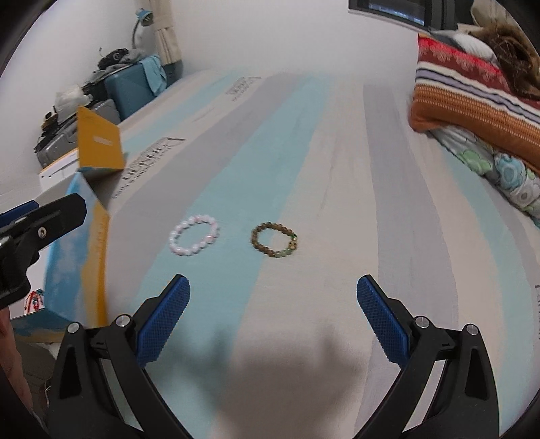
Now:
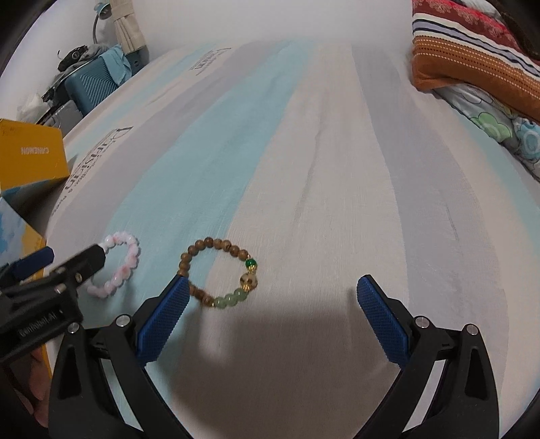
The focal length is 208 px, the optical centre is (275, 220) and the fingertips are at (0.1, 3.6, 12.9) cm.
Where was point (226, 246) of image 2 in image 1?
[279, 227]
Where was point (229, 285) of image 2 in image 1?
[282, 246]
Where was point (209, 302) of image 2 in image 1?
[271, 254]
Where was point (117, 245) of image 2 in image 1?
[198, 223]
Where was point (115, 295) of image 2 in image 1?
[199, 254]
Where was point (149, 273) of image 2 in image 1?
[229, 240]
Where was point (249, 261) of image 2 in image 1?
[293, 235]
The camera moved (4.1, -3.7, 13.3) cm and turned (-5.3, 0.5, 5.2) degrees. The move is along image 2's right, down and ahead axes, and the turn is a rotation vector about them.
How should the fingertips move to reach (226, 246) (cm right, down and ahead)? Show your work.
In image 1: (279, 227)
Lens distortion: small
Without the rotation = (279, 227) rotated by (5.3, -0.5, -5.2) degrees = (277, 207)
Shift in x = 277 - 226 = 51 px
Pixels from centre = 277 - 275 = 2 px
Depth = (focal length * move right - pixels from centre * move ahead) / shift = (208 * 4.1 - 2 * 13.3) / 51 = (852.8 - 26.6) / 51 = 826.2 / 51 = 16.2 cm
Right of the camera ≈ -4.0 cm
Down from the camera ≈ 2.1 cm
From the fingertips = (right, down, depth) - fingertips = (-4.0, 2.1, 16.2) - (0.1, 3.6, 12.9) = (-4.1, -1.5, 3.3) cm
Between the fingers? no
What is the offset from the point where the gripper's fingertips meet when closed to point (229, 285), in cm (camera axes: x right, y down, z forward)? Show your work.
In image 1: (282, 246)
Lens distortion: small
Without the rotation = (282, 246) rotated by (5.3, -0.5, -5.2) degrees = (282, 226)
Shift in y = 226 - 285 = -59 px
Pixels from centre = 226 - 220 = 6 px
Depth = (focal length * move down - pixels from centre * move ahead) / shift = (208 * (-3.7) - 6 * 13.3) / (-59) = (-769.6 - 79.8) / (-59) = -849.4 / (-59) = 14.4 cm
Right of the camera ≈ -3.4 cm
Down from the camera ≈ 4.7 cm
From the fingertips = (right, down, depth) - fingertips = (-3.4, 4.7, 14.4) - (0.1, 3.6, 12.9) = (-3.5, 1.1, 1.5) cm
Between the fingers? maybe
